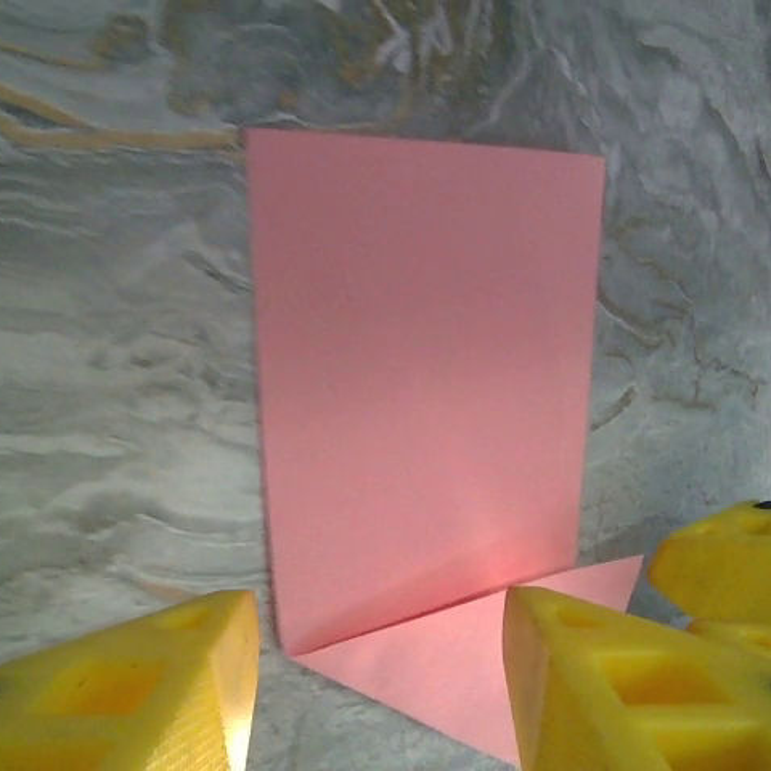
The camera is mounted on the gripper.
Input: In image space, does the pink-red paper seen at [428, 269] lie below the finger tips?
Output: No.
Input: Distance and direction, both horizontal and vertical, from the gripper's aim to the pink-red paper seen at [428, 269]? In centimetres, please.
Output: About 1.1 cm to the right and 3.6 cm up.
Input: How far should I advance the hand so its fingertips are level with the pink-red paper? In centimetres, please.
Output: 6.5 cm in the pointing direction.
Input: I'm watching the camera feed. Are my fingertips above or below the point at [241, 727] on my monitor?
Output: In the image, the fingertips are above the point at [241, 727].
